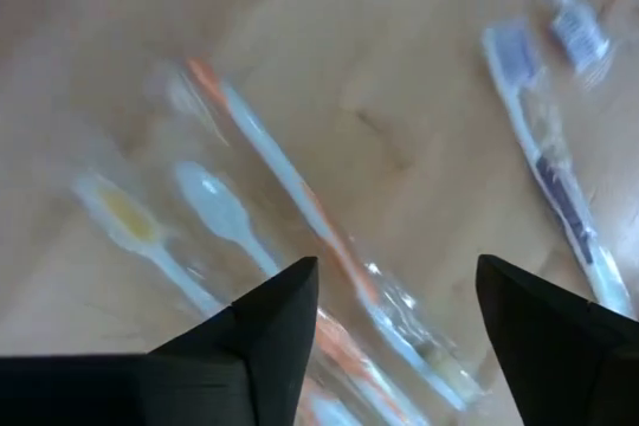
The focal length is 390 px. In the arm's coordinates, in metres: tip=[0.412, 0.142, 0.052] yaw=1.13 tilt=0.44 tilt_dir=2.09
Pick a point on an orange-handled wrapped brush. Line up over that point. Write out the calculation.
Orange-handled wrapped brush: pixel (336, 243)
Spot straight below the gripper: (359, 252)
Gap right in the image ≈ -0.010 m
Gap up in the image ≈ 0.005 m
Image right, in the arm's axes = (cos(yaw), sin(yaw)) = (cos(1.13), sin(1.13)) = (0.427, 0.904)
Image up, in the arm's axes = (-sin(yaw), cos(yaw)) = (-0.904, 0.427)
Move = gap right × image right + gap up × image up = -0.010 × (0.427, 0.904) + 0.005 × (-0.904, 0.427) = (-0.009, -0.007) m
Target = tip + move = (0.412, 0.142) + (-0.009, -0.007) = (0.403, 0.135) m
Length of the move = √((-0.009)² + (-0.007)²) = 0.011 m
Already lined up (within 0.02 m)? 0.011 < 0.02, so yes
